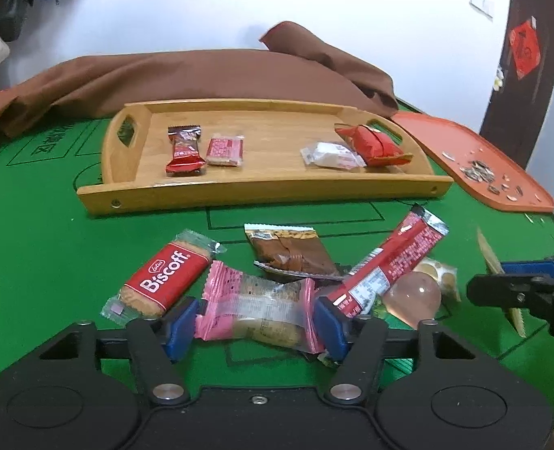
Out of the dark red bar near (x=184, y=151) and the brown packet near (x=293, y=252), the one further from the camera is the dark red bar.
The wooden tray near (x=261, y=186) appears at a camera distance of 9.7 inches.
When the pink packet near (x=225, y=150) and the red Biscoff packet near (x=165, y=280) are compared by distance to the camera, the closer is the red Biscoff packet.
